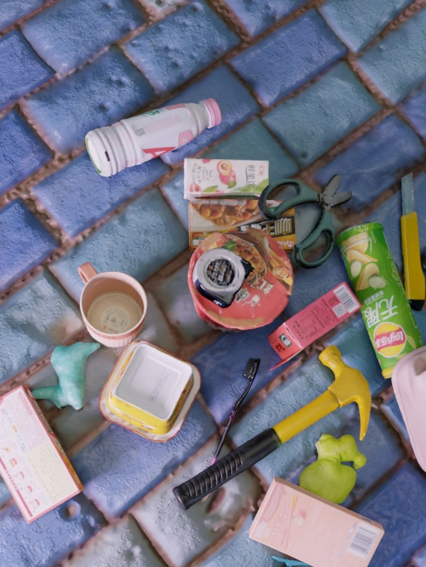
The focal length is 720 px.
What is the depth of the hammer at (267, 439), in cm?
95.9
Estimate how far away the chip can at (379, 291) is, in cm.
102.5
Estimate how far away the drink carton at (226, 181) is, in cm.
104.9
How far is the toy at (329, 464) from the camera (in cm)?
97.5
